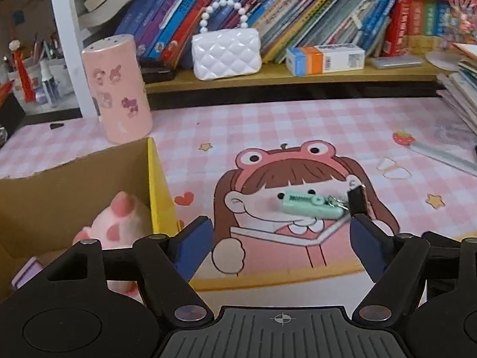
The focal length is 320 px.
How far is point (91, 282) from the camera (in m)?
0.065
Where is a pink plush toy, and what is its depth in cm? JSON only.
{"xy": [123, 217], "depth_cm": 24.5}
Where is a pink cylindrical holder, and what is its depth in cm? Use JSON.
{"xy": [117, 88], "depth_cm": 42.2}
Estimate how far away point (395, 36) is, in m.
0.618
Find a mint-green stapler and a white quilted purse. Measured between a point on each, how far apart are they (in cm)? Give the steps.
Mint-green stapler: pixel (311, 204), depth ≈ 34.9 cm
White quilted purse: pixel (226, 52), depth ≈ 54.6 cm
Gap in the image plane ≈ 27.0 cm
Depth gap = 54.6 - 34.9 = 19.7 cm
Total distance = √(gap in the image plane² + depth gap²) = √(27.0² + 19.7²) = 33.4 cm
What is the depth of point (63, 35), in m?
0.455
